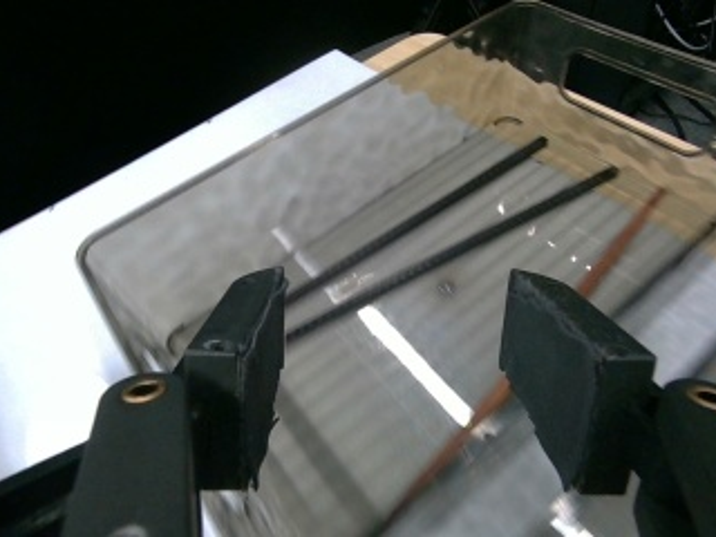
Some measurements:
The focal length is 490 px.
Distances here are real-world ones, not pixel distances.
How far do you reckon point (72, 291) is from point (121, 86)?
about 583 millimeters
What's the depth to point (10, 39)?
about 597 millimeters
how far is it point (10, 39) to point (419, 383)
about 692 millimeters
What's the depth of point (72, 291) in this frame?
about 275 millimeters
Point (419, 383) or point (59, 43): which one is nearer the camera?
point (419, 383)
Find which of point (347, 267) and point (121, 86) lies farther from the camera.
point (121, 86)
